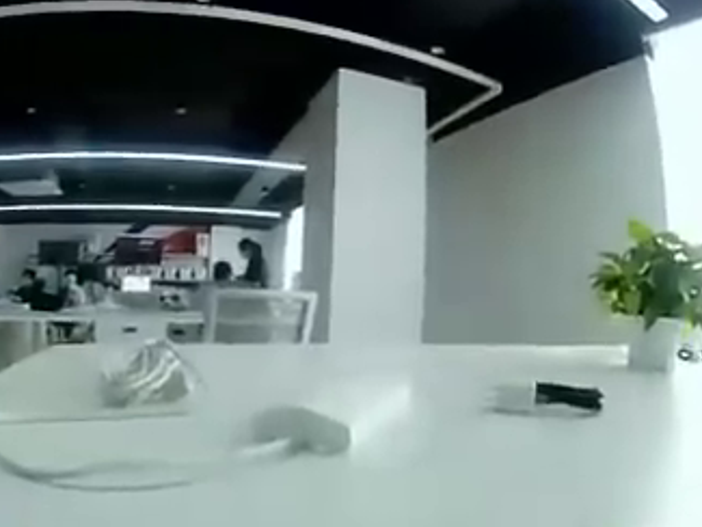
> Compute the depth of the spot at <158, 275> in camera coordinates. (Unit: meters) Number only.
4.6
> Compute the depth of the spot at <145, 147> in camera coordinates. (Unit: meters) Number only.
4.3
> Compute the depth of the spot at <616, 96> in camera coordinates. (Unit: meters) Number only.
2.3
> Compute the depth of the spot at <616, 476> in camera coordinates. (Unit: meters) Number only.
0.3
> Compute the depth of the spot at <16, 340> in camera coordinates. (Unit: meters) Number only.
2.2
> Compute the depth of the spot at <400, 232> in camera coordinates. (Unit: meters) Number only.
3.1
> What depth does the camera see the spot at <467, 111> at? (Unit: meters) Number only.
3.5
